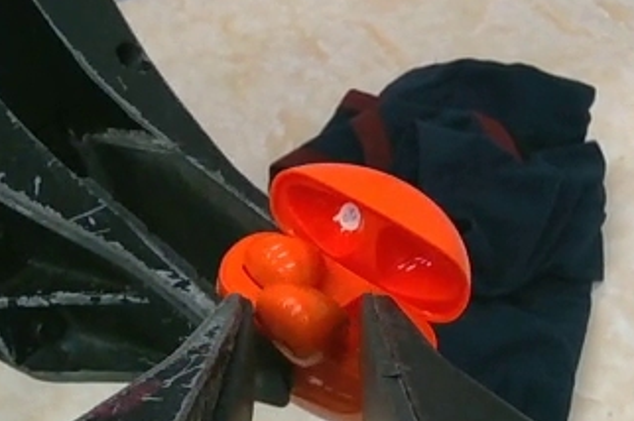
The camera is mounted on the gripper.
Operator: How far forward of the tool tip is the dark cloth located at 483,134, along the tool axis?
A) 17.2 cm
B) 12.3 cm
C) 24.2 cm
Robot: C)
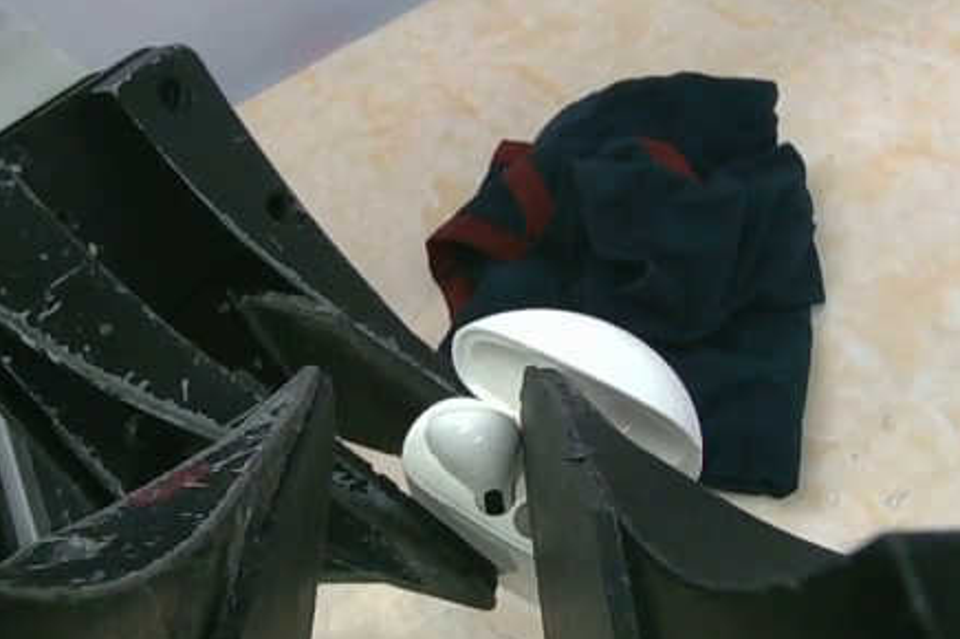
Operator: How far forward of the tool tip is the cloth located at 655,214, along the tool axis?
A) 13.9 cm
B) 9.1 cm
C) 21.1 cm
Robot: C)
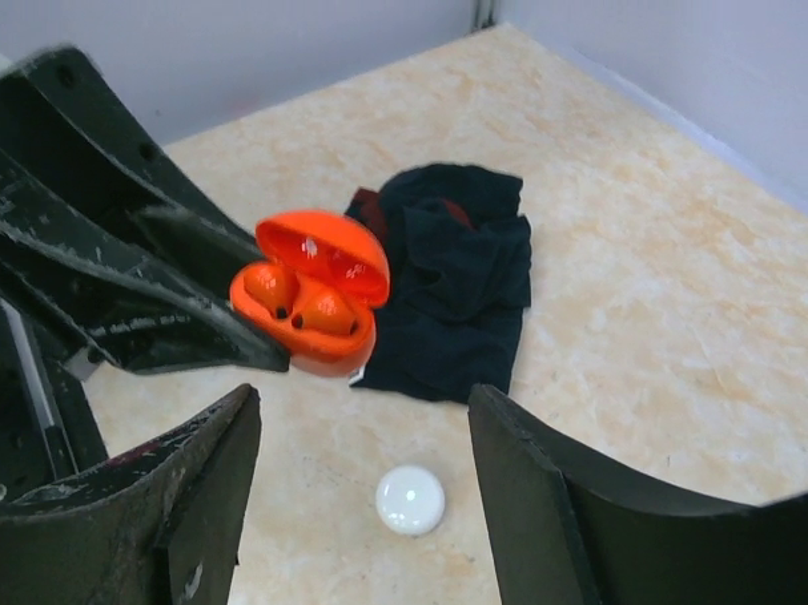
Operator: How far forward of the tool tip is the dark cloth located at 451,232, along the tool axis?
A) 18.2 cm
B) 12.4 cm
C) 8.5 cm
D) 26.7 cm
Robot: D)
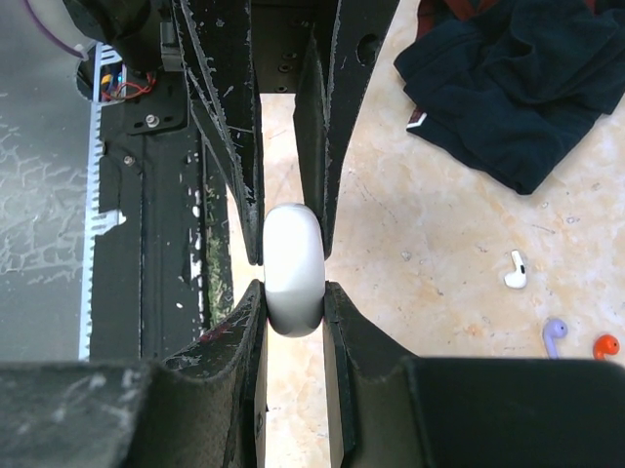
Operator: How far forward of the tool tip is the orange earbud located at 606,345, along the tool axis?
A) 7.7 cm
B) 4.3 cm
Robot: B)
